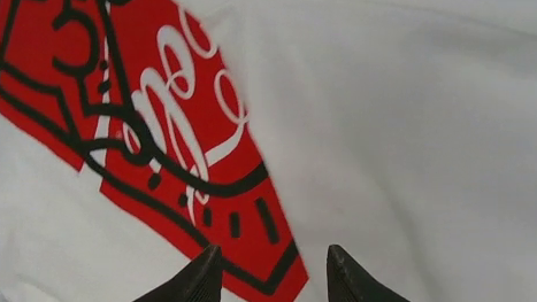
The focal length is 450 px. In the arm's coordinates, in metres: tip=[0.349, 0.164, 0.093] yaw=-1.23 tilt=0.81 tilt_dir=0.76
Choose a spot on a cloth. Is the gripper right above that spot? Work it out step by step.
Cloth: pixel (439, 79)
Spot straight below the gripper: (339, 213)
Offset right in the image ≈ 0.044 m
Offset up in the image ≈ 0.062 m
Image right, in the arm's axes = (cos(yaw), sin(yaw)) = (cos(-1.23), sin(-1.23)) = (0.334, -0.942)
Image up, in the arm's axes = (-sin(yaw), cos(yaw)) = (0.942, 0.334)
Move = offset right · image right + offset up · image up = 0.044 · (0.334, -0.942) + 0.062 · (0.942, 0.334) = (0.073, -0.021) m
Goal = tip + move = (0.349, 0.164) + (0.073, -0.021) = (0.422, 0.143) m
Length of the move = √(0.073² + (-0.021)²) = 0.076 m
Lined up (within 0.02 m)? 0.076 ≥ 0.02, so no
